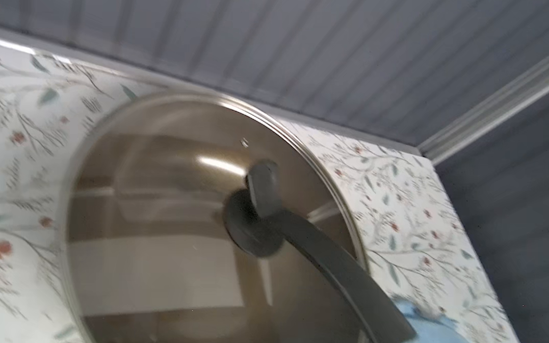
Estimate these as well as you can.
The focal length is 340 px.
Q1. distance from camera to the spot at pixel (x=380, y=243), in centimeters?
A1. 56.9 cm.

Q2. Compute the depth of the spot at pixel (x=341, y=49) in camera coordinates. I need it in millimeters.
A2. 553 mm.

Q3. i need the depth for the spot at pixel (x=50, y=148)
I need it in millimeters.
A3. 329 mm.

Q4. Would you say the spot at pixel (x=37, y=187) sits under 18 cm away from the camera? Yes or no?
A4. No.

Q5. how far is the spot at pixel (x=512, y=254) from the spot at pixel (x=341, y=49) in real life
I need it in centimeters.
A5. 48.9 cm.

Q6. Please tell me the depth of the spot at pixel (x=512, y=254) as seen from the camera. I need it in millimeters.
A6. 715 mm.

